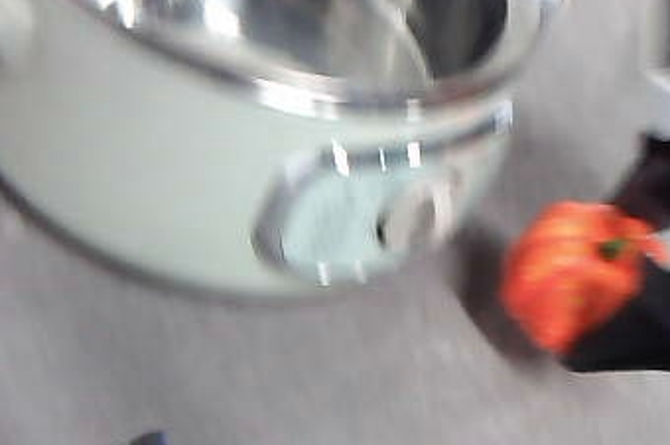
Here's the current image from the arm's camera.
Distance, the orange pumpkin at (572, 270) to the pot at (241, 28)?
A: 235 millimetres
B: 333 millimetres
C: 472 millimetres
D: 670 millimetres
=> A
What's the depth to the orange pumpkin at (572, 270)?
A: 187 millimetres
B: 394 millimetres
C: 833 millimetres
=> B
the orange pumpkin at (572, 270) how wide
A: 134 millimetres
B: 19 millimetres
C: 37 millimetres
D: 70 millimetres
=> D
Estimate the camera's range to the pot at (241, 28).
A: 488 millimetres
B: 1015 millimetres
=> A
